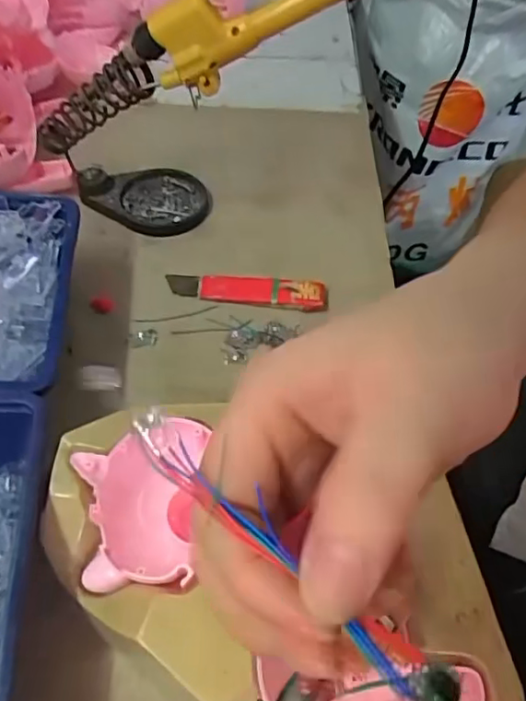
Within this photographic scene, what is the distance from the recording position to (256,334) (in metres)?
0.371

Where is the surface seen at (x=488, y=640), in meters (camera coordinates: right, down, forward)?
(0.093, 0.119, 0.234)

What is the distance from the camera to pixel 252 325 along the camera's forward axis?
1.235 ft

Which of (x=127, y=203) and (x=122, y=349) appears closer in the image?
(x=122, y=349)

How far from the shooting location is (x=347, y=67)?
57.7 cm

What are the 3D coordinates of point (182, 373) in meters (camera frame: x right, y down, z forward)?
(-0.048, 0.014, 0.349)

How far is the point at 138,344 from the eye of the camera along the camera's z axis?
14.22 inches

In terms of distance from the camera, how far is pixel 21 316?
30.7 cm

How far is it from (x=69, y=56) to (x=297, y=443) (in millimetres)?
507

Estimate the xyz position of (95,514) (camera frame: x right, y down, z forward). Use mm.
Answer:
(-72, 71, 250)

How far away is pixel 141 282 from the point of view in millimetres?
392

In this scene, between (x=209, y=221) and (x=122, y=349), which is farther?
(x=209, y=221)

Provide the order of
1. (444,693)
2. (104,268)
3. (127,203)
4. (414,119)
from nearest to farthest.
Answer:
(444,693) < (104,268) < (127,203) < (414,119)

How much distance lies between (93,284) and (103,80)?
128 mm

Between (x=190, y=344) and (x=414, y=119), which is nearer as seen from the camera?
(x=190, y=344)

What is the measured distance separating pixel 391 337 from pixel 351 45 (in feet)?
1.898

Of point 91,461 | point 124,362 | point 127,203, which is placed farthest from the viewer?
point 127,203

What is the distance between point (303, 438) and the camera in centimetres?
14.6

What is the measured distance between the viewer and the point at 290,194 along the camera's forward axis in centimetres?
44.3

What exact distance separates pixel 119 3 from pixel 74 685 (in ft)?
1.951

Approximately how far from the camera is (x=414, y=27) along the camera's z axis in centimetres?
74.0

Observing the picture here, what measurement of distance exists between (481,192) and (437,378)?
0.820m

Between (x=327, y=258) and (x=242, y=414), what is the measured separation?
296mm
